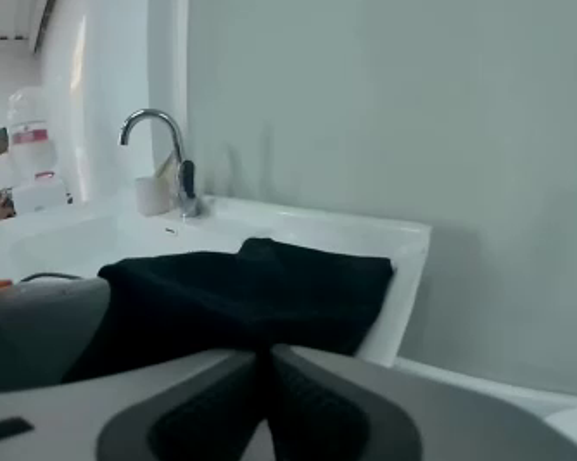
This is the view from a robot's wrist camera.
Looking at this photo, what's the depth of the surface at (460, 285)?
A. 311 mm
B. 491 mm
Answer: B. 491 mm
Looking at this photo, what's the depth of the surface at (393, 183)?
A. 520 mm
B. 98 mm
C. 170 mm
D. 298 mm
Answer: A. 520 mm
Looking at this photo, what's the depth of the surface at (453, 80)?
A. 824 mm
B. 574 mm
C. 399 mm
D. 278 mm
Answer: C. 399 mm
